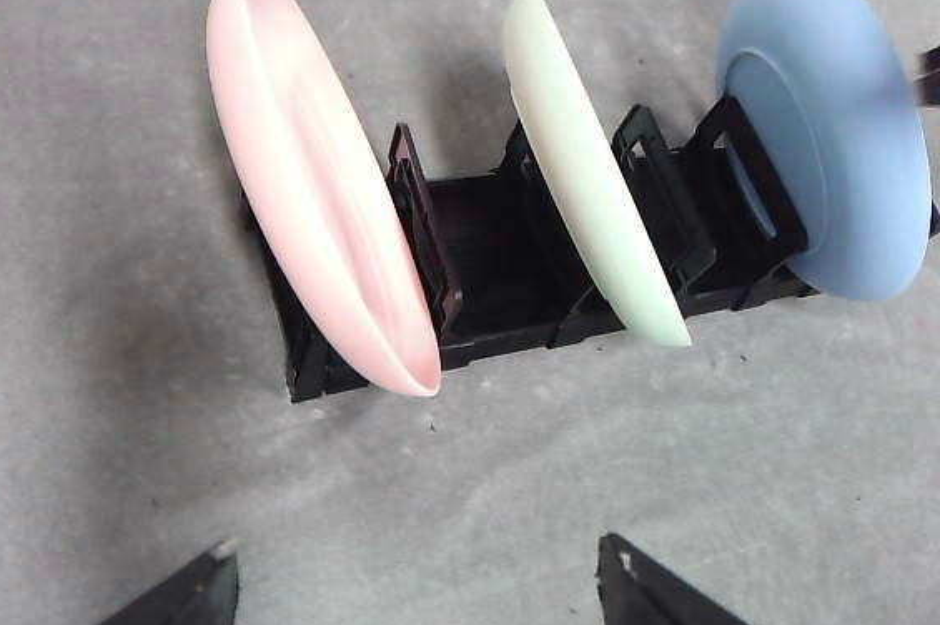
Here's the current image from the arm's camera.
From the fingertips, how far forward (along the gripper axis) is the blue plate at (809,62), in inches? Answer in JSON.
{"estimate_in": 11.9}

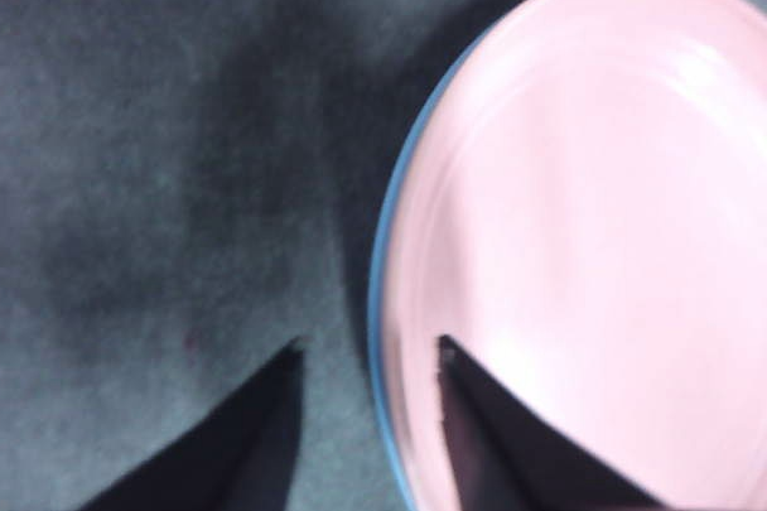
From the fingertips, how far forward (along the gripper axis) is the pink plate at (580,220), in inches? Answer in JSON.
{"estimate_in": 2.7}

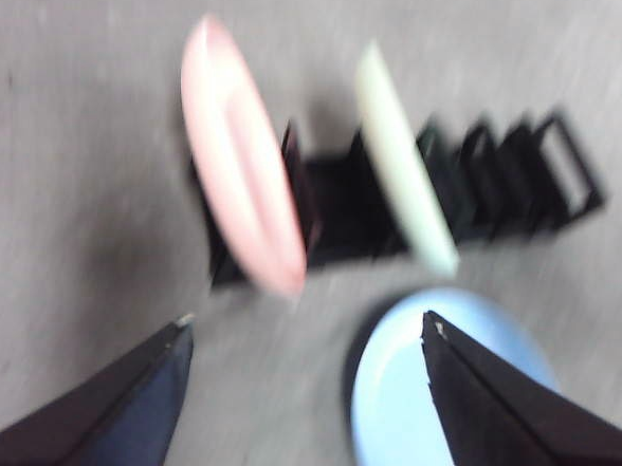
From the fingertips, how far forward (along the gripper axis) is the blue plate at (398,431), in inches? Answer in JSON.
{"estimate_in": 8.1}

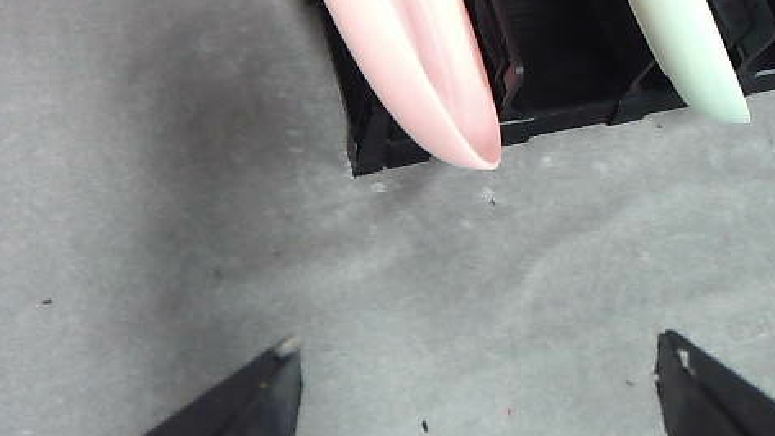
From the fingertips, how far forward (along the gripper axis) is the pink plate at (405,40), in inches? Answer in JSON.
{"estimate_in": 6.2}

